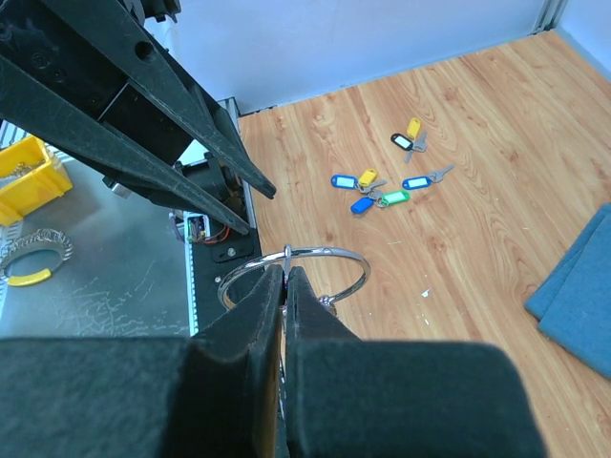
The distance between the lens and the spot at pixel column 24, row 238 is 28.2 in.
Measured point to point, the spot at pixel column 411, row 222 and the spot at pixel column 397, row 198 are 1.9 in apart.
The actual distance between the spot at pixel column 404, row 203 and the spot at pixel column 279, row 144 is close to 11.0 in.
As far as I can tell, the spot at pixel column 397, row 198 is 24.7 in from the camera.
The spot at pixel column 485, row 301 lies at a distance from the spot at pixel column 24, row 238 of about 32.6 in.
The spot at pixel column 411, row 222 appears at a camera distance of 23.9 in.
Comparing how far the spot at pixel column 485, row 301 and the spot at pixel column 279, row 144 are from the camera, the nearer is the spot at pixel column 485, row 301.
The camera sees the spot at pixel column 404, row 203 at a depth of 24.7 in.
